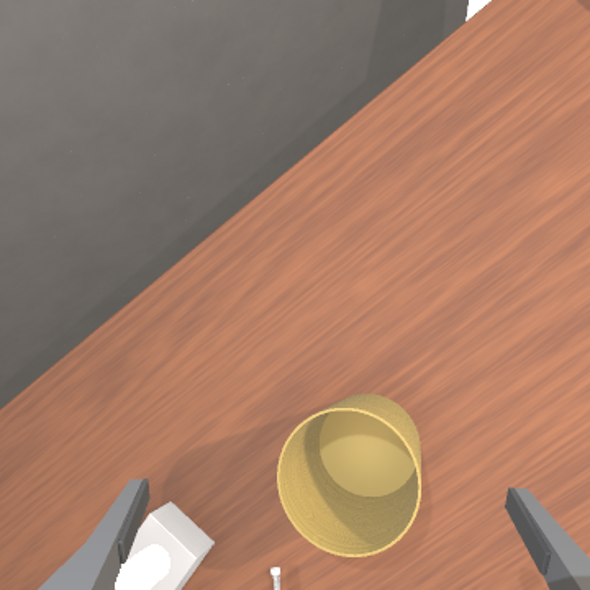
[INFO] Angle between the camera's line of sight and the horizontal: 75 degrees
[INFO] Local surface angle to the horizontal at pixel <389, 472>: 0 degrees
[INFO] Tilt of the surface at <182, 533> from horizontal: 89 degrees
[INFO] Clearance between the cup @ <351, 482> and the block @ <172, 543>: 13.4 centimetres
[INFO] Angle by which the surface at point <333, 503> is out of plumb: 0 degrees
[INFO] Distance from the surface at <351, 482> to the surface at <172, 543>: 17.4 centimetres
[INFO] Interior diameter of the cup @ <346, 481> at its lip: 9.2 centimetres
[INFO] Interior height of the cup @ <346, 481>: 14.5 centimetres
